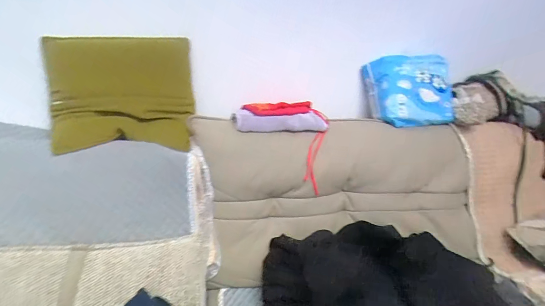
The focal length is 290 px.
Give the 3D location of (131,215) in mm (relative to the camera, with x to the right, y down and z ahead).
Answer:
(-400, 175, 814)

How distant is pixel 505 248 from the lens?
3.448ft

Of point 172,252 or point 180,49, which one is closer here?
point 172,252

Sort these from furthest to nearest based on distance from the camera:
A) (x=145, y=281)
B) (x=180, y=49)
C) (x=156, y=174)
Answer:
(x=180, y=49), (x=156, y=174), (x=145, y=281)

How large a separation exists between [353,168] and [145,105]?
2.396ft

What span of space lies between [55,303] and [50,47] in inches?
28.07

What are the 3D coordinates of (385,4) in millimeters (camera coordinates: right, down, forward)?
(311, -406, 789)

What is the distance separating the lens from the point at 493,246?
1058mm

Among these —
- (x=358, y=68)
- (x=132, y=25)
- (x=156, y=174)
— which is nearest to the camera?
(x=156, y=174)

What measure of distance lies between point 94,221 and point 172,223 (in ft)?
0.664

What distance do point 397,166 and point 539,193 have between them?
642mm

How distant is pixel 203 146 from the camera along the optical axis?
0.900m

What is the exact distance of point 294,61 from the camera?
1.001 m

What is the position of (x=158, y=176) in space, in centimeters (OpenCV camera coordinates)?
(-33.4, 6.8, 84.5)

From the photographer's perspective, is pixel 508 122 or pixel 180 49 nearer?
pixel 180 49

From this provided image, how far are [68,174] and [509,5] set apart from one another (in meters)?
1.537

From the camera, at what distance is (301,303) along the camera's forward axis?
765 mm

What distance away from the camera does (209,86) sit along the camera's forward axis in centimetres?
127.3

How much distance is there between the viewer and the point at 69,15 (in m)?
1.076

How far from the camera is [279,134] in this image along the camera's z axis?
97.8cm

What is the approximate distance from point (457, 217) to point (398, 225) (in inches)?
9.83

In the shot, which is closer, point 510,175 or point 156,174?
point 156,174

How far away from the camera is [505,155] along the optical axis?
3.914ft
